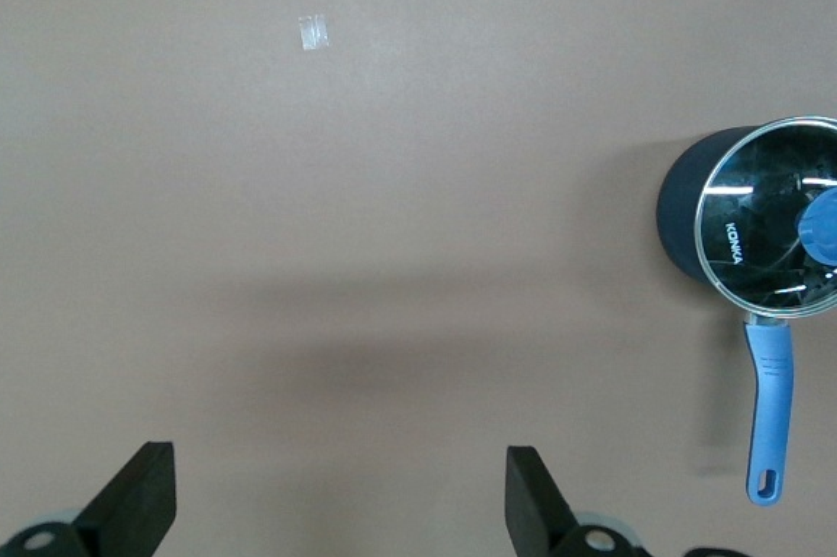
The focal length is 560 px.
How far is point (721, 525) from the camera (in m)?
0.60
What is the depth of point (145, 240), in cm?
55.6
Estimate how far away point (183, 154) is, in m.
0.54
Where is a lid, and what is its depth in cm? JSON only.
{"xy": [768, 207], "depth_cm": 45.3}
